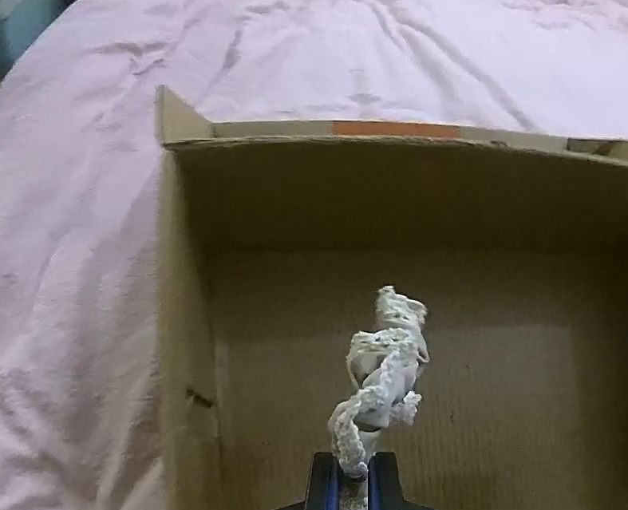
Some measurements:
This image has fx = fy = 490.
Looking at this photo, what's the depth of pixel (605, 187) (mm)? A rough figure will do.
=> approx. 203 mm
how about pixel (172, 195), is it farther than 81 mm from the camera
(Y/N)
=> Y
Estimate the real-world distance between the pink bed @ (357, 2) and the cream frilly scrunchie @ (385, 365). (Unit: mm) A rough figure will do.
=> approx. 793 mm
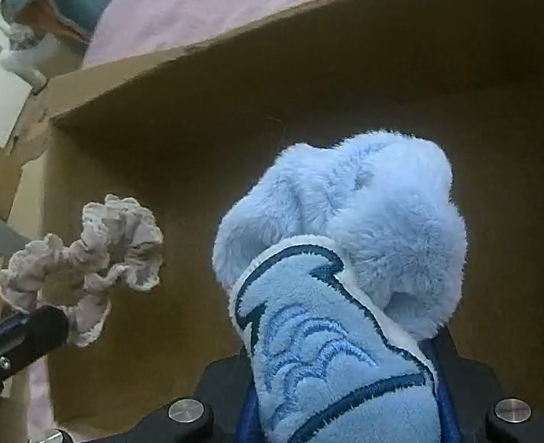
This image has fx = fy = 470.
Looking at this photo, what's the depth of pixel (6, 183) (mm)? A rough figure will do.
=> approx. 2048 mm
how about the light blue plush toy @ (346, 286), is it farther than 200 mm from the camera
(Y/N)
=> N
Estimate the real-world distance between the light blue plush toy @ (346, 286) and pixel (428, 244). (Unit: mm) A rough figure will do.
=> approx. 19 mm
